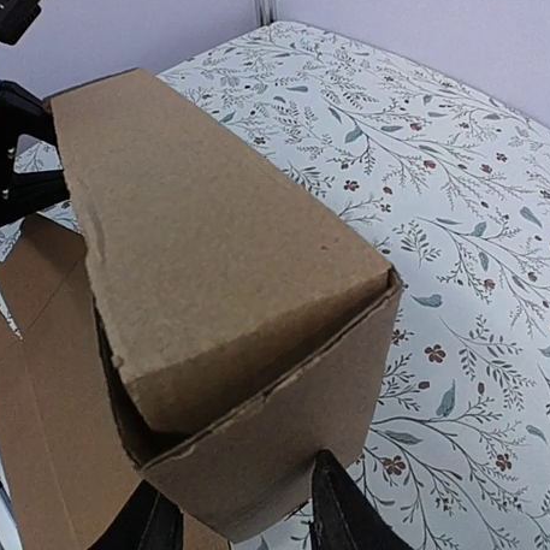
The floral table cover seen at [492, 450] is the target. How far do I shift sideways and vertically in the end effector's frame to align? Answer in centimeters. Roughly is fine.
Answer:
Right: 19 cm / down: 14 cm.
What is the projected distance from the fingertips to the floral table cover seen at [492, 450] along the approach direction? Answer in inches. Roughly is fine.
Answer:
Approx. 4 in.
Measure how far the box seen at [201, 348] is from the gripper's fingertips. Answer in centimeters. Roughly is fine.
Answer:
Approx. 5 cm.
